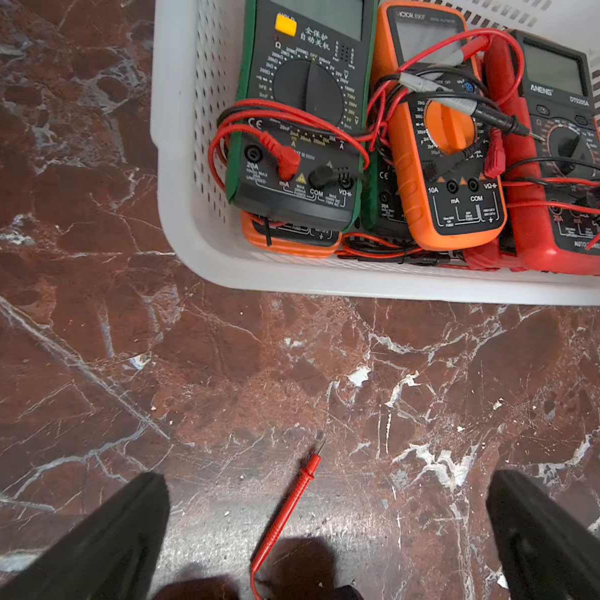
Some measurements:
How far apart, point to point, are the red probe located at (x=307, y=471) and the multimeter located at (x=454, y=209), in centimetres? Approx. 21.6 centimeters
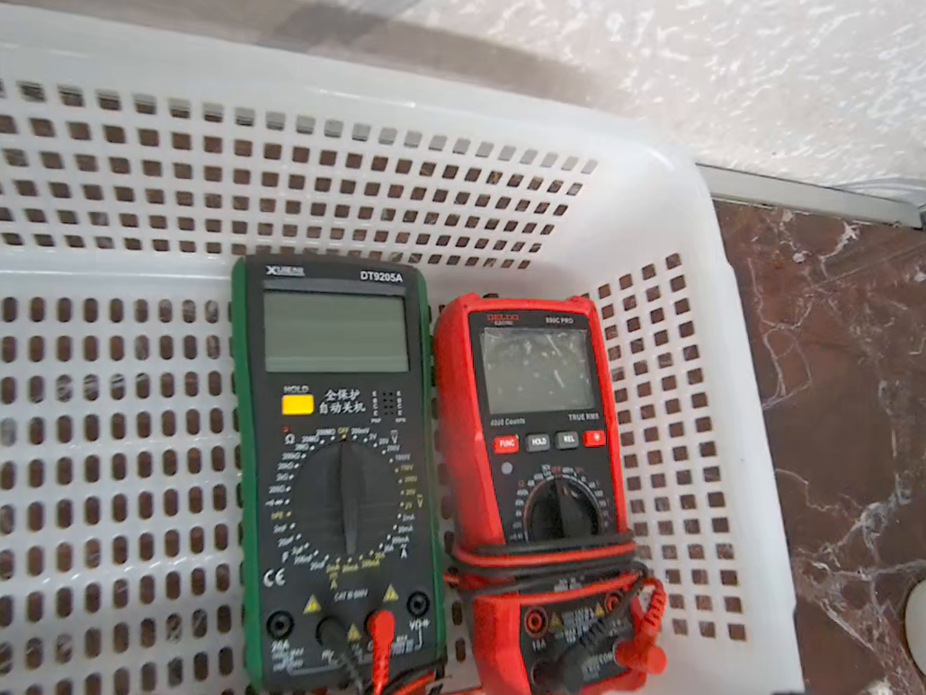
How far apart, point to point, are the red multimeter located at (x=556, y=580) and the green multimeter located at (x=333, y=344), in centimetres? Approx. 13.4 centimeters
